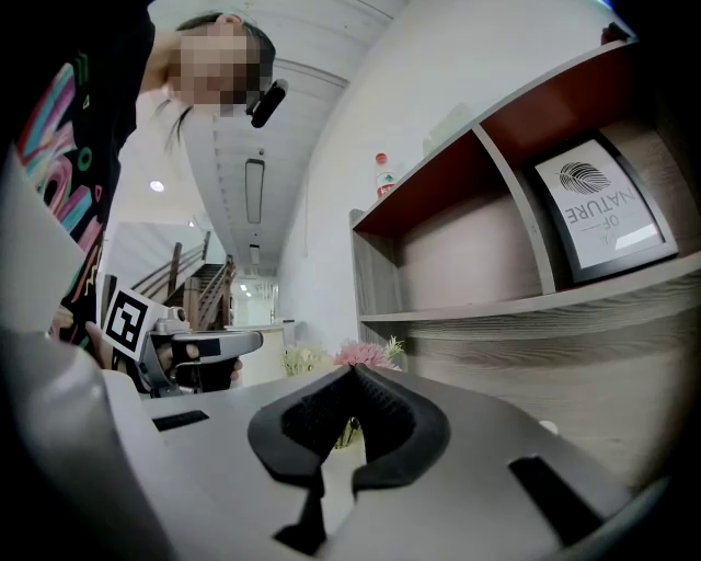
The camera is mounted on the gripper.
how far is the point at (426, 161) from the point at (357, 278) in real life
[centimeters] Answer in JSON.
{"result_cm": 26.6}
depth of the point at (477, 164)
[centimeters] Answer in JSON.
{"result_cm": 19.9}
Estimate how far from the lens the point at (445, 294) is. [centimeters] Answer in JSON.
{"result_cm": 33.0}
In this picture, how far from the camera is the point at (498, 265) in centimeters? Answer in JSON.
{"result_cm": 23.6}
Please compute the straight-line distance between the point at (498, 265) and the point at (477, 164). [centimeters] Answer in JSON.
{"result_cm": 17.7}
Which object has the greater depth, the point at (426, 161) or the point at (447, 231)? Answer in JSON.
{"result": "point at (447, 231)"}
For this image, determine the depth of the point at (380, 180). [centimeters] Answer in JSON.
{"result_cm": 40.6}
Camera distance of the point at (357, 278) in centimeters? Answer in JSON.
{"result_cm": 37.8}
